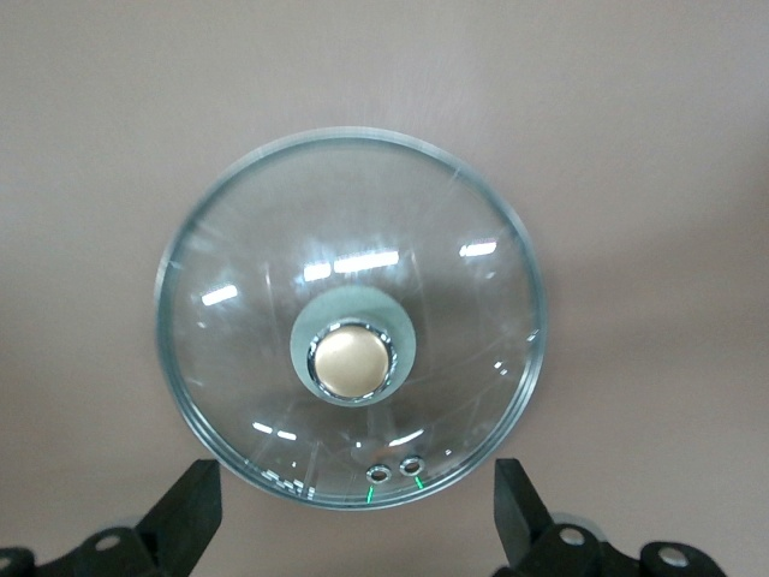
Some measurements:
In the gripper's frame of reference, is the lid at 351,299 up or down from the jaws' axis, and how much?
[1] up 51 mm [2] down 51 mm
[1] up 51 mm

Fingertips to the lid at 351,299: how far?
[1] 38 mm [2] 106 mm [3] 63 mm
[2] 106 mm

